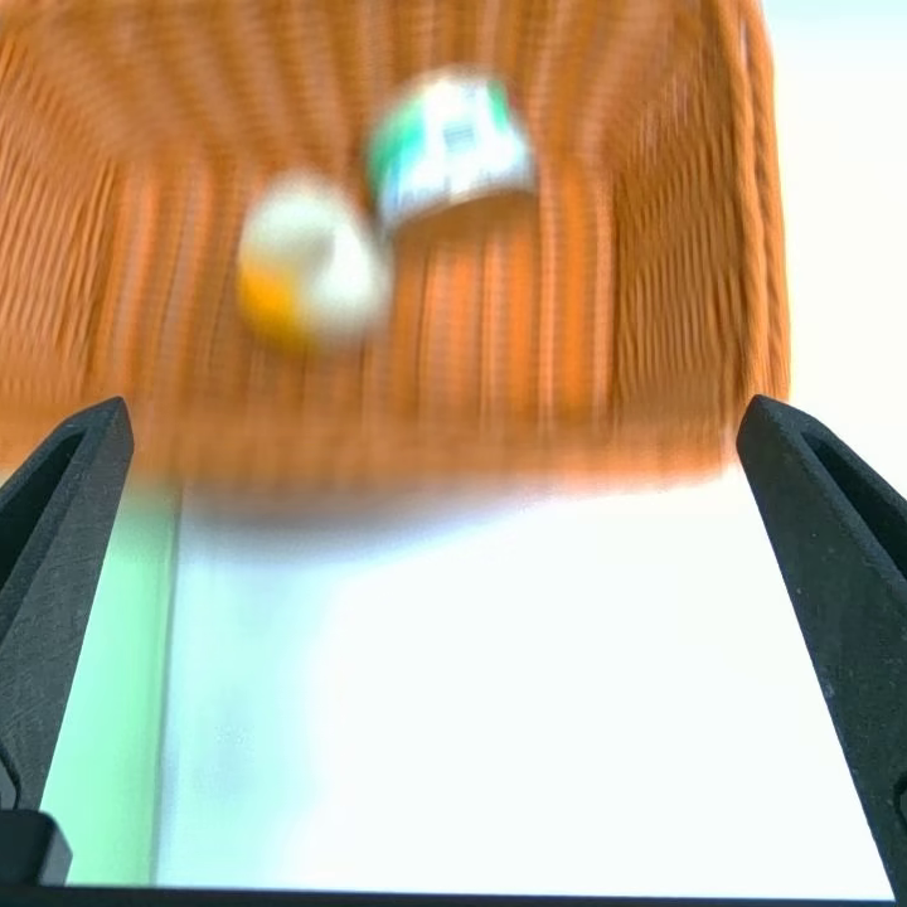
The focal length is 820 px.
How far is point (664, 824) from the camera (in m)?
0.298
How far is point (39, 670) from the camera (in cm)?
8.5
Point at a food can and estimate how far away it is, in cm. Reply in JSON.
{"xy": [447, 153], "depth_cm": 29.2}
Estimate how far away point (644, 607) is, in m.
0.317
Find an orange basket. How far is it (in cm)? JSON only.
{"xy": [576, 354], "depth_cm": 33.0}
